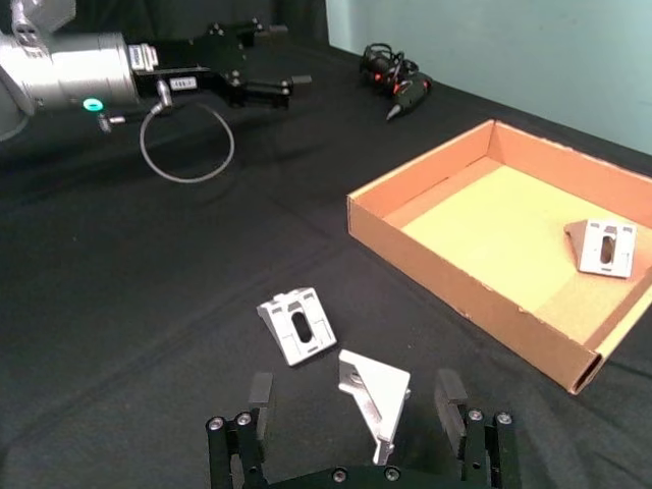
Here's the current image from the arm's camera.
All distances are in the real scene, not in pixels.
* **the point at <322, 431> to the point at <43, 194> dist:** 37.4 cm.
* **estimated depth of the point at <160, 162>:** 44.4 cm.
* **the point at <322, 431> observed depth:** 22.7 cm.
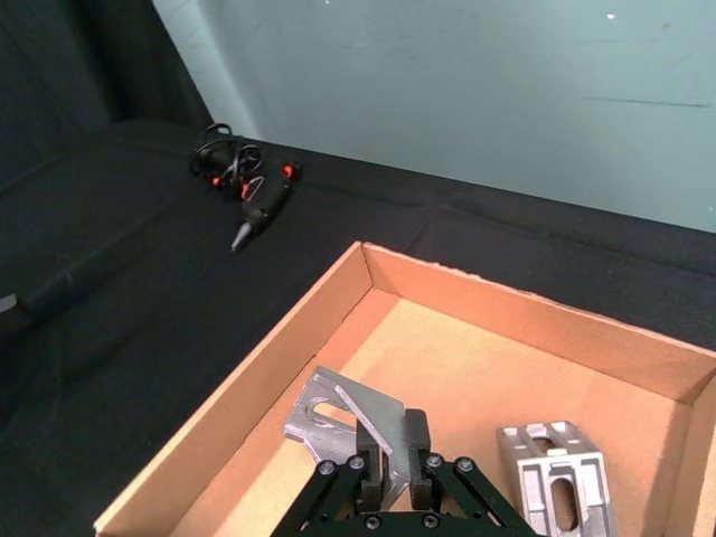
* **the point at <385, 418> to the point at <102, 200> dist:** 47.1 cm.
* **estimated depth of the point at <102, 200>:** 49.3 cm.
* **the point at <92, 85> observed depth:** 67.9 cm.
